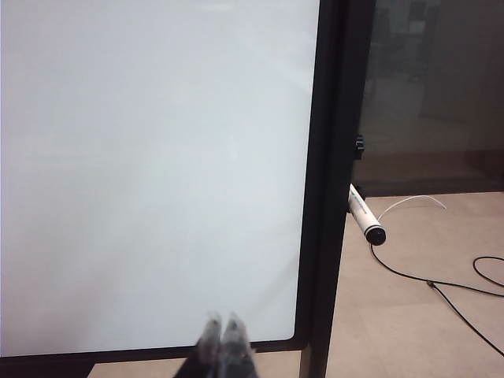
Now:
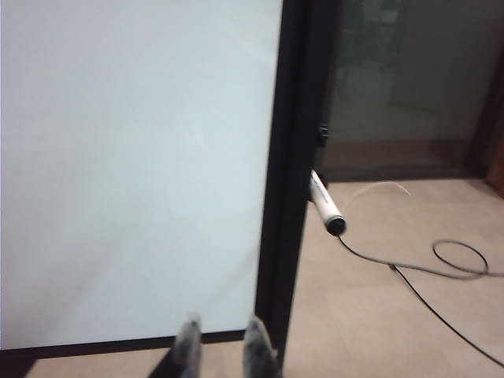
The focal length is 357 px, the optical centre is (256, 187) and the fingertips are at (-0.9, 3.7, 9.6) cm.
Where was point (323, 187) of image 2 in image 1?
[361, 198]
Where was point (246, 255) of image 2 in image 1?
[285, 267]
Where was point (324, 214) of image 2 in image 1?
[363, 224]
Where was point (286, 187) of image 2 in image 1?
[324, 199]
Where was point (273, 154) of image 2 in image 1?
[311, 168]
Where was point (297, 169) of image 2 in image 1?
[335, 182]
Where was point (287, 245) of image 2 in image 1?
[328, 256]
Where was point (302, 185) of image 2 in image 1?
[339, 197]
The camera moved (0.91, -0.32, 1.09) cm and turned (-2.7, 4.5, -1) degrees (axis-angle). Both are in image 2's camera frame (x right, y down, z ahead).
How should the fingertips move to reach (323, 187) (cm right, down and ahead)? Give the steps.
Match in image 1: (361, 198)
Lens distortion: small
Corrected for the turn = (361, 198) rotated by (2.7, -4.5, 1) degrees = (331, 183)
Parallax in x = 331 - 323 = 8 px, too small to triangulate
Estimated depth ≈ 30.7 cm
Right of the camera = (x - centre x) × depth / focal length = (323 - 256) × 30.7 / 357 = 5.8 cm
Down from the camera = (y - centre y) × depth / focal length = (187 - 187) × 30.7 / 357 = 0.0 cm
From the fingertips = (right, down, depth) - fingertips = (5.8, 0.0, 30.7) - (-0.9, 3.7, 9.6) = (6.7, -3.7, 21.1) cm
If I closed now, would that point be between the fingertips? no
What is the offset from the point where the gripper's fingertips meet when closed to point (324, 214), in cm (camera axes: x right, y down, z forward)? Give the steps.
Match in image 1: (363, 224)
Lens distortion: small
Corrected for the turn = (363, 224) rotated by (2.7, -4.5, 1) degrees = (332, 208)
Parallax in x = 332 - 324 = 8 px, too small to triangulate
Estimated depth ≈ 27.3 cm
Right of the camera = (x - centre x) × depth / focal length = (324 - 256) × 27.3 / 357 = 5.2 cm
Down from the camera = (y - centre y) × depth / focal length = (214 - 187) × 27.3 / 357 = 2.1 cm
From the fingertips = (right, down, depth) - fingertips = (5.2, 2.1, 27.3) - (-0.9, 3.7, 9.6) = (6.1, -1.6, 17.7) cm
If I closed now, would that point be between the fingertips? no
